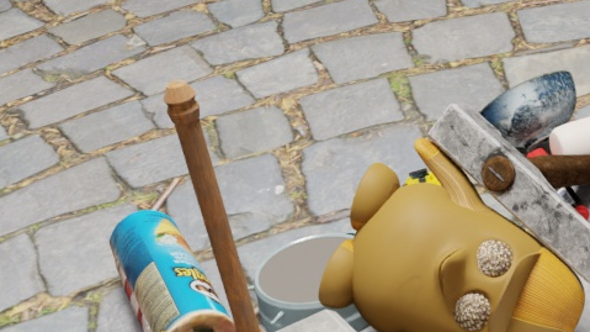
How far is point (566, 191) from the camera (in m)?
1.167
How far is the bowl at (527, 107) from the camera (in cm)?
125.5
